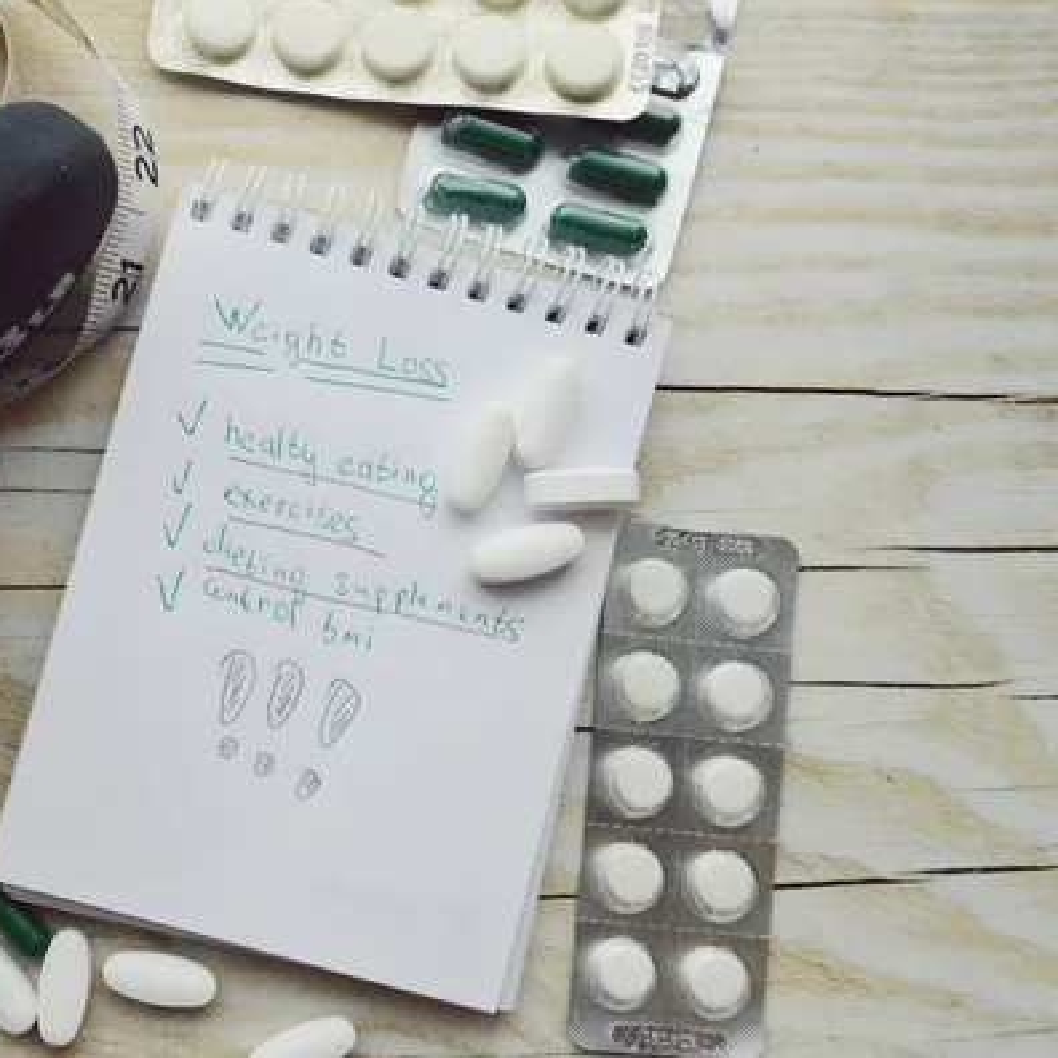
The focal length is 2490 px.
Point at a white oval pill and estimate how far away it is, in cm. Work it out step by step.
Pixel: (158, 979)
Endpoints: (102, 968), (215, 989)
Apparent size = √((215 − 102)² + (989 − 968)²) = 115 px
Real size ≈ 2.3 cm
Depth = focal length × real size / apparent size = 2490 × 2.3 / 115 = 49.8 cm
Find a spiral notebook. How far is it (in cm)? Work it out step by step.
Pixel: (324, 610)
Endpoints: (260, 947), (372, 209)
Apparent size = √((372 − 260)² + (947 − 209)²) = 746 px
Real size ≈ 15.1 cm
Depth = focal length × real size / apparent size = 2490 × 15.1 / 746 = 50.4 cm
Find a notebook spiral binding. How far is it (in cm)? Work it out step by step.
Pixel: (447, 260)
Endpoints: (201, 191), (655, 308)
Apparent size = √((655 − 201)² + (308 − 191)²) = 469 px
Real size ≈ 9.6 cm
Depth = focal length × real size / apparent size = 2490 × 9.6 / 469 = 51.0 cm
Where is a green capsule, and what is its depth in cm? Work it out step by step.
Pixel: (492, 140)
Endpoints: (442, 124), (538, 156)
Apparent size = √((538 − 442)² + (156 − 124)²) = 101 px
Real size ≈ 2.1 cm
Depth = focal length × real size / apparent size = 2490 × 2.1 / 101 = 51.8 cm
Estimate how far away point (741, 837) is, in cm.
50.8
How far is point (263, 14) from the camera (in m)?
0.52
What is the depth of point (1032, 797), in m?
0.51
